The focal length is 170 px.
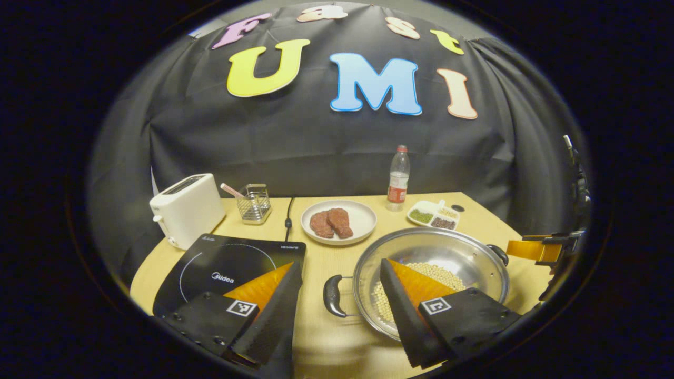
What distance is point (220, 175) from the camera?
0.587m

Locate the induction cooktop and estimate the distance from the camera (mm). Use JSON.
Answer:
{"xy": [231, 263], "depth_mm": 250}

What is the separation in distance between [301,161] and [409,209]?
0.423 meters

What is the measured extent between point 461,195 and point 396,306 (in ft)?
2.499

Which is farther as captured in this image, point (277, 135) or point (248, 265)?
point (277, 135)

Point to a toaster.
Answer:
[184, 208]

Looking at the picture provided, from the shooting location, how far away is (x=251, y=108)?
47.9cm

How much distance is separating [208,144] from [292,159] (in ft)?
1.250

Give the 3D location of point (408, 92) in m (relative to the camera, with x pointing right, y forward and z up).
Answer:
(0.274, 0.490, 0.432)

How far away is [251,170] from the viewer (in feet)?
1.953

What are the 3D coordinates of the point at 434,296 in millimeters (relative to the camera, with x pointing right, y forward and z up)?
(62, 74, -75)

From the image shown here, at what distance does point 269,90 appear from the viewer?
455mm

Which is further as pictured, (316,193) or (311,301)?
(316,193)

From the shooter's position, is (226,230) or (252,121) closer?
(226,230)

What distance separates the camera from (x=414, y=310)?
0.211 feet

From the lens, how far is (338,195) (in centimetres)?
67.1

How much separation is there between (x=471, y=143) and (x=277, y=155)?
32.48 inches

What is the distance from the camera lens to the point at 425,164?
60.5 centimetres

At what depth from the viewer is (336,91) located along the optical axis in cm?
48.9
